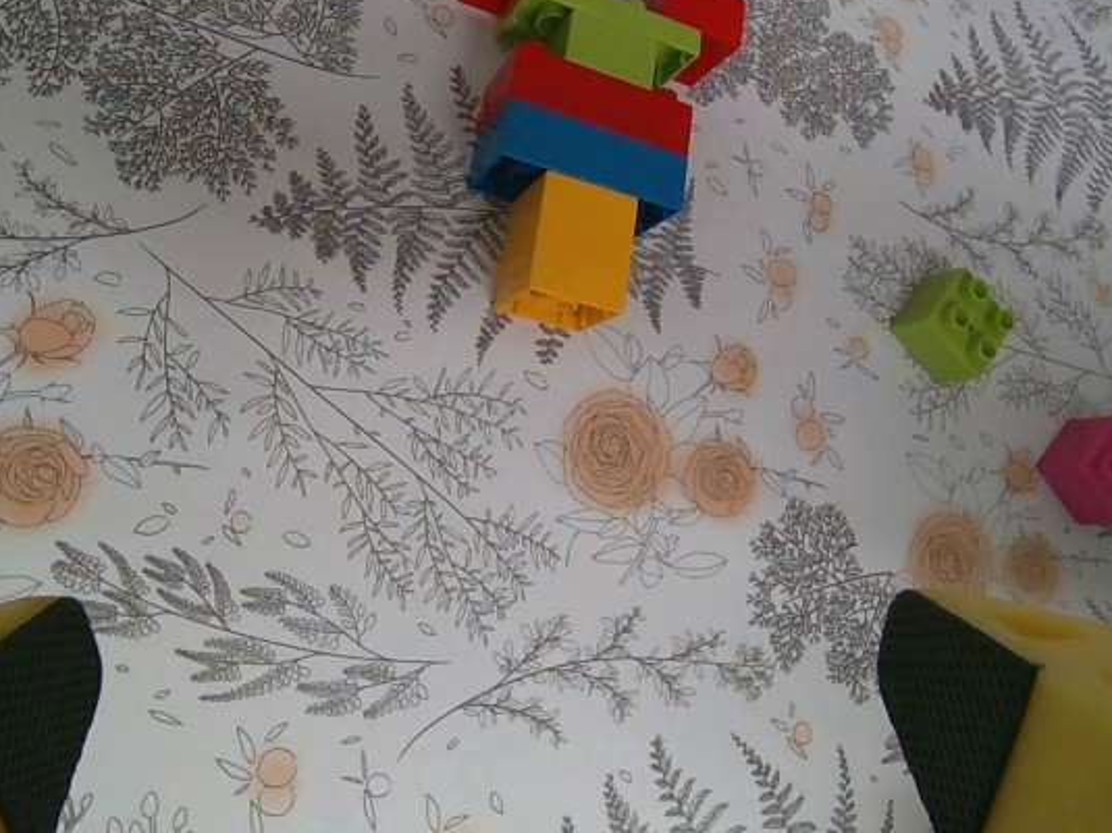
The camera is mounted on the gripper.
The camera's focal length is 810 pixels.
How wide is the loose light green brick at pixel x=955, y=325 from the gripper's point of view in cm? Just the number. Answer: 4
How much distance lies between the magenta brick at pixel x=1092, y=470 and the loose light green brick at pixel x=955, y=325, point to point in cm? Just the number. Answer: 9
